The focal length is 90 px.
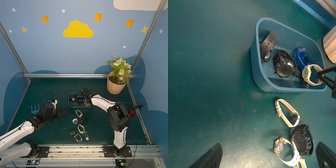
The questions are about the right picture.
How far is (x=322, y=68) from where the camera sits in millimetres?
270

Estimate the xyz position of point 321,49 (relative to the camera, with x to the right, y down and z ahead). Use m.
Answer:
(0.338, -0.158, 0.408)

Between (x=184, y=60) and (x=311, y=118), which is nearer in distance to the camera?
(x=184, y=60)

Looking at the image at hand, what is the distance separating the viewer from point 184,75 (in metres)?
0.19

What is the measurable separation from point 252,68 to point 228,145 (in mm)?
164

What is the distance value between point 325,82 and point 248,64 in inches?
8.30

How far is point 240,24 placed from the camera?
0.869ft

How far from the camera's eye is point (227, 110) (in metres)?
0.20

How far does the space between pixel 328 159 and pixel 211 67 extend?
0.22 metres

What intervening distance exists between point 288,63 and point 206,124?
21.4 centimetres

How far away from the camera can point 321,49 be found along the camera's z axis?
407 mm

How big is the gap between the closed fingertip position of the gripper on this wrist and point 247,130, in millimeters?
123

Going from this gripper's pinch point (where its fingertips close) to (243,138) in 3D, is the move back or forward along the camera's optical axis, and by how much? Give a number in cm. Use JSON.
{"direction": "forward", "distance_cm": 10.7}

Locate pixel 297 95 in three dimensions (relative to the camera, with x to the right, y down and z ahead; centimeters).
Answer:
(14.6, 3.6, 28.0)

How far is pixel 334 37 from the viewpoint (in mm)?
368

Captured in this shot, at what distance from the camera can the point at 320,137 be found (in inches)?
10.85

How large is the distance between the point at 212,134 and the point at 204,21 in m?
0.22

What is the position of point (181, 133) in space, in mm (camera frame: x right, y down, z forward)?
(-110, 75, 171)

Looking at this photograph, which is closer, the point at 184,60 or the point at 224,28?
the point at 184,60

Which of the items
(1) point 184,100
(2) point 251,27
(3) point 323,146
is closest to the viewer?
(3) point 323,146

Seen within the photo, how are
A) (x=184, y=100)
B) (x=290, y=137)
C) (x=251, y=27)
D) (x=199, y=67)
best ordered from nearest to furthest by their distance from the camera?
(x=184, y=100), (x=199, y=67), (x=290, y=137), (x=251, y=27)

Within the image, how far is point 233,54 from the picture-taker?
23.7 cm

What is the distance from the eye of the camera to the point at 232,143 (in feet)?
0.62

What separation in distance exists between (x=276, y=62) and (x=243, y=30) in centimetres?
11.8

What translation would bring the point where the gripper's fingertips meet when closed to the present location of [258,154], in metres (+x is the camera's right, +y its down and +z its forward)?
(-0.003, 0.090, 0.109)

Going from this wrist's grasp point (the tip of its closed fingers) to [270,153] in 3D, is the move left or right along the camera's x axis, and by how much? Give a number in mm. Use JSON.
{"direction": "right", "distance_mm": 26}

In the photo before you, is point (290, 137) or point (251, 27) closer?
point (290, 137)
